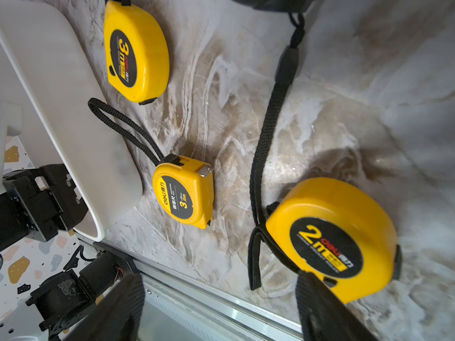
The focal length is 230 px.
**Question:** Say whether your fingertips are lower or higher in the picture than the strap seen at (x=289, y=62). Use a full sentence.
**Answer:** The fingertips are lower in the picture.

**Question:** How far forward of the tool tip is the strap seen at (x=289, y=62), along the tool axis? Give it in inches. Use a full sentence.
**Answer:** The axial distance from the jaws to the strap seen at (x=289, y=62) is 2.2 inches.

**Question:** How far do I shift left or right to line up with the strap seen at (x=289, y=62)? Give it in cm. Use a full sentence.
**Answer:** To be in line with the strap seen at (x=289, y=62), the fingertips should slide 3.2 centimeters right.

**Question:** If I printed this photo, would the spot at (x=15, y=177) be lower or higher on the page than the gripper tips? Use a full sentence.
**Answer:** In the photo, the spot at (x=15, y=177) appears higher than the gripper tips.

